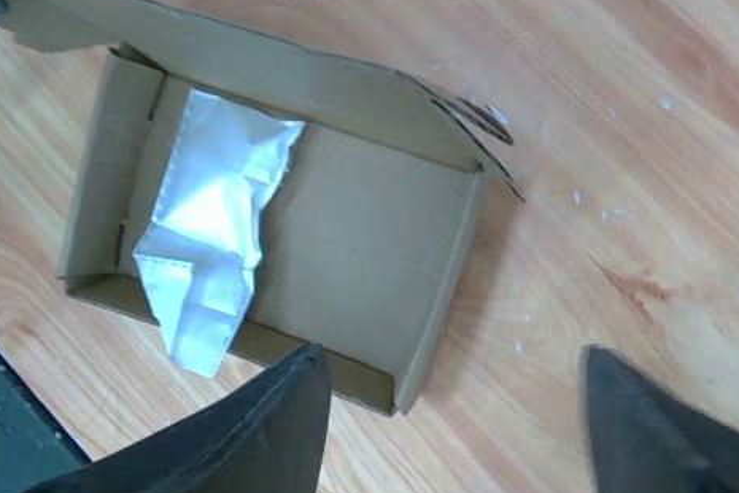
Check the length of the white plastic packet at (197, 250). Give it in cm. 8.8 cm
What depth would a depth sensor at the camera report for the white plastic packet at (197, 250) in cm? 23.4 cm
